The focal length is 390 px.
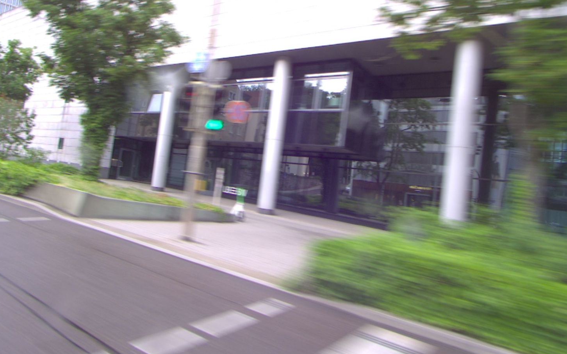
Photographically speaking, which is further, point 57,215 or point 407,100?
point 407,100

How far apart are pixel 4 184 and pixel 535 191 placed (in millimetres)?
11621

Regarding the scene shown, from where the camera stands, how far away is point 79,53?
43.0 ft

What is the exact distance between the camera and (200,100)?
7.34 meters

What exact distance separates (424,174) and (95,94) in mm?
12894

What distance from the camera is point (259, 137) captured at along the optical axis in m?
18.1

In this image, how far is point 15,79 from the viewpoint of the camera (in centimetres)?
2165

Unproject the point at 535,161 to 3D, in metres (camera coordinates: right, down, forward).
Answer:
(4.50, -0.26, 6.84)

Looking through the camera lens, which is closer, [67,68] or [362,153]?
[67,68]

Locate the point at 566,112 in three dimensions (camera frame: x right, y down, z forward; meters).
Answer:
(4.78, -1.05, 6.47)

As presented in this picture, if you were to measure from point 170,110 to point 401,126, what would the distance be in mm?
12063

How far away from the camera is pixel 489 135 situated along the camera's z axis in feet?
55.6

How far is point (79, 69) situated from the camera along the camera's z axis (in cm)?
1510

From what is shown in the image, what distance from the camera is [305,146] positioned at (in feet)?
54.5

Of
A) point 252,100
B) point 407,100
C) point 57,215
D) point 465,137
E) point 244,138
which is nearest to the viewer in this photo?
point 57,215

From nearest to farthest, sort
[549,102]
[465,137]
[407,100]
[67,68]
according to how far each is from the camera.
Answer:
[549,102], [465,137], [67,68], [407,100]

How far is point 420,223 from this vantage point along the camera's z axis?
7.25m

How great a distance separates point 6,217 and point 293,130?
456 inches

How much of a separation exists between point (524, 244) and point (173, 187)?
2210 cm

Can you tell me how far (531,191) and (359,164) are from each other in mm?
10662

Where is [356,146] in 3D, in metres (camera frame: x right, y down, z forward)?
(3.15, -1.26, 16.55)

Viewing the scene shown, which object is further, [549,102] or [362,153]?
[362,153]

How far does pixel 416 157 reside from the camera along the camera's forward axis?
1613 cm
